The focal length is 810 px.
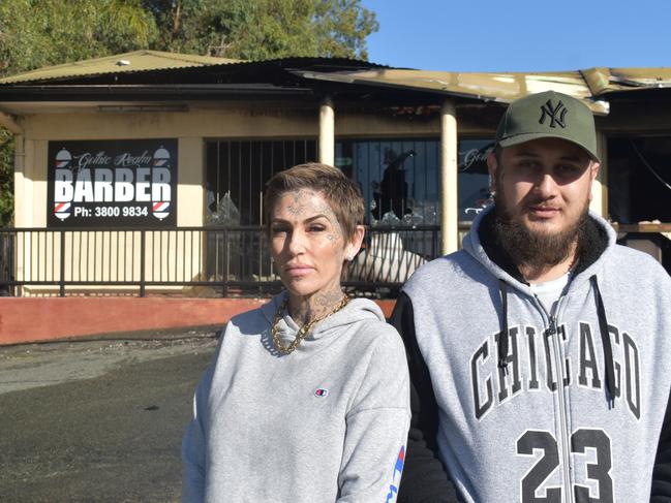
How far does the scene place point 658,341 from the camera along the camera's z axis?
7.47ft

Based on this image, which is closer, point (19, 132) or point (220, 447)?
point (220, 447)

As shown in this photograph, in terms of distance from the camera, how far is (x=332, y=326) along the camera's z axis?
88.4 inches

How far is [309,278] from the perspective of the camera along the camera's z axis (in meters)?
2.31

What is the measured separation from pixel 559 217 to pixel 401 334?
575 mm

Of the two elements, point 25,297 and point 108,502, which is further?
point 25,297

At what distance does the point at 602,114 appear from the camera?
35.5 feet

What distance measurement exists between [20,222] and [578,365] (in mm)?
13332

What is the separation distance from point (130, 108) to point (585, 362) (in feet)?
40.5

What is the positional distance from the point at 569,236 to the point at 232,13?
80.6 feet

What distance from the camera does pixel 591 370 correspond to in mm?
2252

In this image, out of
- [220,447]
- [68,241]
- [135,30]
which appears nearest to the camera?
[220,447]

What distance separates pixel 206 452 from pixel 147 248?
1172cm

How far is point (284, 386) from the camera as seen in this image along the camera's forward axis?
2166 mm

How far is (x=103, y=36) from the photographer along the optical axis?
2328cm

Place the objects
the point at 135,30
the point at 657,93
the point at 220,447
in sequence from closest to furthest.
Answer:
the point at 220,447 < the point at 657,93 < the point at 135,30

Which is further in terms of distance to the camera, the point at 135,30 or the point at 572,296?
the point at 135,30

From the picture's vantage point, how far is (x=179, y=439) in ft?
20.3

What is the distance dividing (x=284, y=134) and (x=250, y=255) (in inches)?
90.7

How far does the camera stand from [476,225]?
8.52ft

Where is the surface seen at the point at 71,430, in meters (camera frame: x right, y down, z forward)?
(-2.15, 1.46, 6.61)

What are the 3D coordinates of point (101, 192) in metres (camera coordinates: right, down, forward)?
(-4.06, -1.02, 14.09)

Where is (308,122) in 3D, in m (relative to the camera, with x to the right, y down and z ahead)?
(-0.44, -2.14, 13.43)
